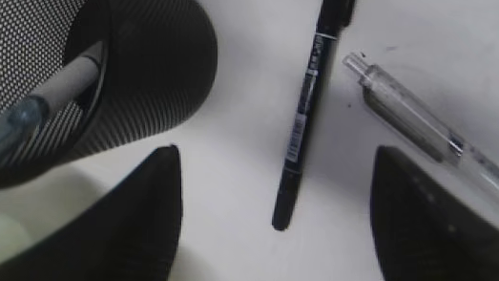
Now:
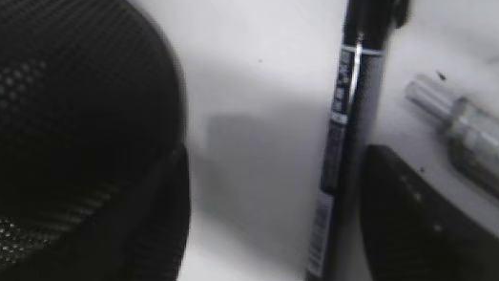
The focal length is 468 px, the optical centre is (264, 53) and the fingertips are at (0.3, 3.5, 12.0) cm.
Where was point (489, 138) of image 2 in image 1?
[383, 85]
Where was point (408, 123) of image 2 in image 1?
[345, 78]
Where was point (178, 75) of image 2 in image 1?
[216, 40]
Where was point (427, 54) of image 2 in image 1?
[358, 42]
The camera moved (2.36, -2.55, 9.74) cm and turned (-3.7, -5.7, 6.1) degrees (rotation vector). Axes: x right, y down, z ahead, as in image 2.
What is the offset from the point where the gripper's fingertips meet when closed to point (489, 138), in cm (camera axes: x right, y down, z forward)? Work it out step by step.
Match in image 1: (383, 85)
Lens distortion: small
Corrected for the turn = (383, 85) rotated by (3.7, 5.7, -6.1) degrees = (435, 40)
Disparity in y = 40 - 138 = -98 px
Pixels from centre = 40 - 53 = -13 px
Depth = (focal length · move down - pixels from centre · move ahead) / disparity = (468 · (-2.55) - (-13) · 9.74) / (-98) = (-1193.4 - (-126.62)) / (-98) = -1066.78 / (-98) = 10.9 cm
Right of the camera = (x - centre x) · depth / focal length = (489 - 264) · 10.9 / 468 = 5.2 cm
Down from the camera = (y - centre y) · depth / focal length = (138 - 53) · 10.9 / 468 = 2.0 cm
Offset = (right, down, depth) - fingertips = (5.2, 2.0, 10.9) - (0.3, 3.5, 12.0) = (4.9, -1.5, -1.1) cm
Would the fingertips close on that exact spot? no
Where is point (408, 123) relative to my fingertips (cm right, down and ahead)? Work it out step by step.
Match in image 1: (345, 78)
Lens distortion: small
Corrected for the turn = (345, 78) rotated by (3.7, 5.7, -6.1) degrees = (394, 37)
Disparity in y = 37 - 123 = -86 px
Pixels from centre = 37 - 53 = -16 px
Depth = (focal length · move down - pixels from centre · move ahead) / disparity = (468 · (-2.55) - (-16) · 9.74) / (-86) = (-1193.4 - (-155.84)) / (-86) = -1037.56 / (-86) = 12.1 cm
Right of the camera = (x - centre x) · depth / focal length = (408 - 264) · 12.1 / 468 = 3.7 cm
Down from the camera = (y - centre y) · depth / focal length = (123 - 53) · 12.1 / 468 = 1.8 cm
Offset = (right, down, depth) - fingertips = (3.7, 1.8, 12.1) - (0.3, 3.5, 12.0) = (3.4, -1.7, 0.1) cm
Would the fingertips close on that exact spot? maybe
